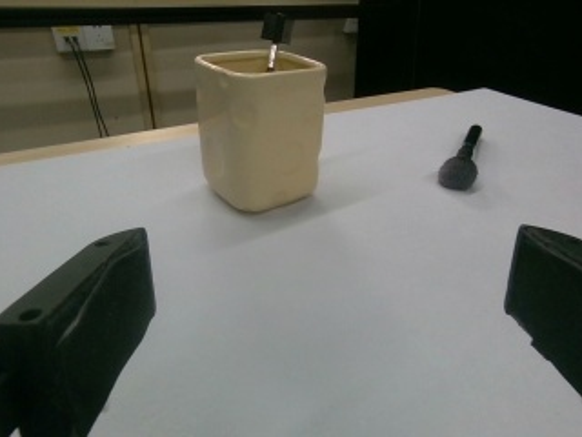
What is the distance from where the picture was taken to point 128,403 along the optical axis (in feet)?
0.585

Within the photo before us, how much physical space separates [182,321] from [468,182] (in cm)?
27.7

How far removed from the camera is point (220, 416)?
0.175m

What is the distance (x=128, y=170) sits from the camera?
0.377 metres

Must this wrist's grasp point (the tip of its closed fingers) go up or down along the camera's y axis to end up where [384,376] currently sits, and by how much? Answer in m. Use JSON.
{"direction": "down", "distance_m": 0.071}

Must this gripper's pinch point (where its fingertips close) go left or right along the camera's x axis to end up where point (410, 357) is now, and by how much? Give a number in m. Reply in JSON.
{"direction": "right", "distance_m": 0.052}

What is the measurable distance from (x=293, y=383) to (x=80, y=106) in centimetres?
141.0

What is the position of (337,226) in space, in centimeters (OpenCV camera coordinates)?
(3.6, 0.6, 30.8)

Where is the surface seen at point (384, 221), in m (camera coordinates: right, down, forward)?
(0.075, 0.002, 0.317)

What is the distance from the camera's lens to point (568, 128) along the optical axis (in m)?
0.523

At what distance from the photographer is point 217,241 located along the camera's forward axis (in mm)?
285

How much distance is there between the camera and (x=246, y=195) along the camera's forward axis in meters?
0.301

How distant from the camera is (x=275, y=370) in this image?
0.644 ft

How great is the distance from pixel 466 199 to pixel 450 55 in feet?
3.882

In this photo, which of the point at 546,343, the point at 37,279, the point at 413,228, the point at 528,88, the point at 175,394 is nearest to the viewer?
the point at 546,343

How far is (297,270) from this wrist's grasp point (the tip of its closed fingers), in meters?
0.150

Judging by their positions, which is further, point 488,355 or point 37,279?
point 37,279

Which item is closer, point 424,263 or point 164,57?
point 424,263

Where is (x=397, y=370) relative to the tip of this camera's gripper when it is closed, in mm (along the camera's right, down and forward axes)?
(44, 69, 85)

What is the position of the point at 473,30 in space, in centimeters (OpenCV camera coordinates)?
(57.2, -58.9, 122.8)

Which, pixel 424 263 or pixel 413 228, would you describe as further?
pixel 413 228

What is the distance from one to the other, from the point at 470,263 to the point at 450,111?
0.364m

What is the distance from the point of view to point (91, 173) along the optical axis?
0.367 meters

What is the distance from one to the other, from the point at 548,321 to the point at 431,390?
125 millimetres

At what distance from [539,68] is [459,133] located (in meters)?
0.793

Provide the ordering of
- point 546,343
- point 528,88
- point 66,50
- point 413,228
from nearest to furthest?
point 546,343 → point 413,228 → point 528,88 → point 66,50

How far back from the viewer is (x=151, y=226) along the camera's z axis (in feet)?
0.981
